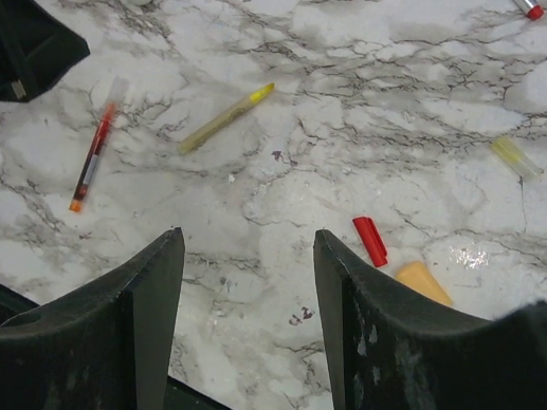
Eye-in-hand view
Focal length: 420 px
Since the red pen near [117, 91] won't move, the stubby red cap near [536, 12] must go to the left in the image to meet it.
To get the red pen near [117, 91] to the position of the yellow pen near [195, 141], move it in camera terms 8.6cm to the right, 5.6cm down and 4.1cm back.
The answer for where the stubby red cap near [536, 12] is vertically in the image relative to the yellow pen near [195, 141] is up.
